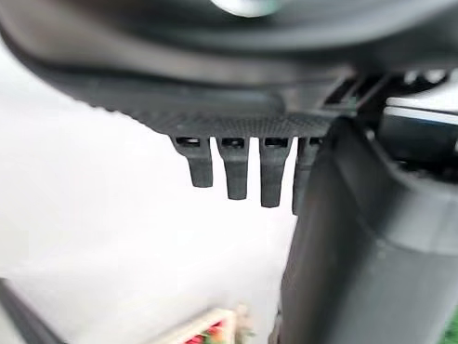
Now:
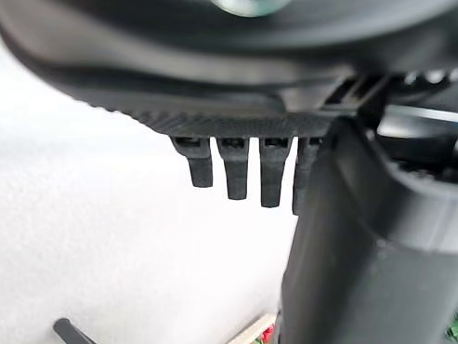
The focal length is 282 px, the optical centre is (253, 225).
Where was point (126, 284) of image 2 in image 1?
[78, 255]
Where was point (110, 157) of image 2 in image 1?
[84, 121]
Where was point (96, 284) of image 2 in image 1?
[44, 249]
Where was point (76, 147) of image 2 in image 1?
[49, 102]
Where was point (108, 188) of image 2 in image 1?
[76, 152]
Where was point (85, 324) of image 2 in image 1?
[24, 288]
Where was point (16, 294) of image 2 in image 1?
out of view
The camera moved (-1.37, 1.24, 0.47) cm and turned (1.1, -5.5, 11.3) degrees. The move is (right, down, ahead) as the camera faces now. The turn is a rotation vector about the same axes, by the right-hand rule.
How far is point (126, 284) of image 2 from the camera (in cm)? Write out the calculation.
Same point in image 1: (78, 255)
Lens distortion: small
Corrected for the turn = (78, 255) rotated by (-1.1, 5.5, -11.3) degrees = (122, 288)
Shift in x = 122 − 126 = -4 px, too small to triangulate
Depth ≈ 75.1 cm
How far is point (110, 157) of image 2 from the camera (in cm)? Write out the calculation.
Same point in image 1: (84, 121)
Lens distortion: small
Corrected for the turn = (84, 121) rotated by (-1.1, 5.5, -11.3) degrees = (104, 163)
Shift in x = 104 − 110 = -6 px, too small to triangulate
Depth ≈ 66.4 cm
